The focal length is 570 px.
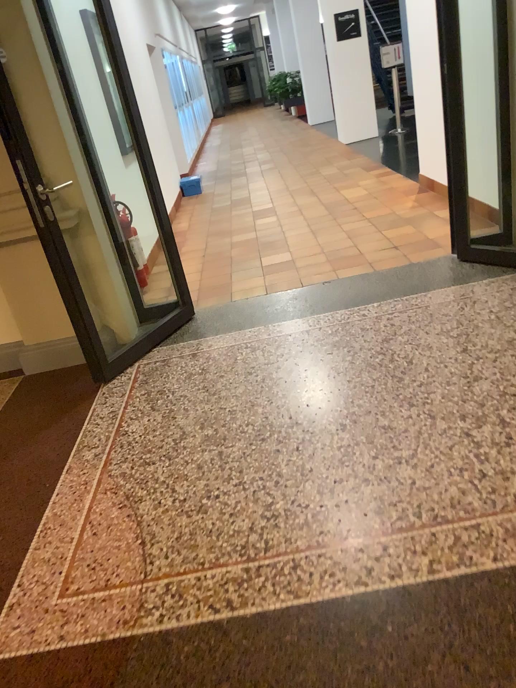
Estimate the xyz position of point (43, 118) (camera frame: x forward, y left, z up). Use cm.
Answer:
(305, 114, 116)

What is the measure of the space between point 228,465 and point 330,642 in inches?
34.6

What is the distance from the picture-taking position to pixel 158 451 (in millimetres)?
2418

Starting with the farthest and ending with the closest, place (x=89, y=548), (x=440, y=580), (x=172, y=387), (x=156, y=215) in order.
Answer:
(x=156, y=215) → (x=172, y=387) → (x=89, y=548) → (x=440, y=580)

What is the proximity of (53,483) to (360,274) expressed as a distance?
7.80 ft

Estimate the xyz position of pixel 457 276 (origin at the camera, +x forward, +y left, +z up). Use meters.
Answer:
(3.50, -1.23, 0.37)

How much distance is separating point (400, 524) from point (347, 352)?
3.97ft

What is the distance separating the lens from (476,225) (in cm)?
425

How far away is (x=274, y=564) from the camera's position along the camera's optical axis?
1.73m

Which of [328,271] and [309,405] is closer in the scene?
[309,405]

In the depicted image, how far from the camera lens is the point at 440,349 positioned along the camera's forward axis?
2.72 metres

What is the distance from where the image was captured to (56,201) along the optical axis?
3.18 metres

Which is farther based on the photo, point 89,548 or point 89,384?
point 89,384

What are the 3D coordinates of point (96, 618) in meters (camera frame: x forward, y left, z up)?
(1.68, 0.47, -0.83)

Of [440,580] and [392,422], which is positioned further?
[392,422]

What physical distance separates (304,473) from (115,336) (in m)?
1.78

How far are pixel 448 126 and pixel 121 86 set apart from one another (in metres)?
1.98

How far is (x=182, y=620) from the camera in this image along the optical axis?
1.62 metres

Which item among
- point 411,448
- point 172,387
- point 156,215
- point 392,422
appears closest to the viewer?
point 411,448

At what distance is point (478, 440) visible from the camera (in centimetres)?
205

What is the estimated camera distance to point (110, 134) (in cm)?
457

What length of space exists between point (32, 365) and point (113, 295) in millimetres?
652

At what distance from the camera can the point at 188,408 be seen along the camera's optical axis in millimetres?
2707
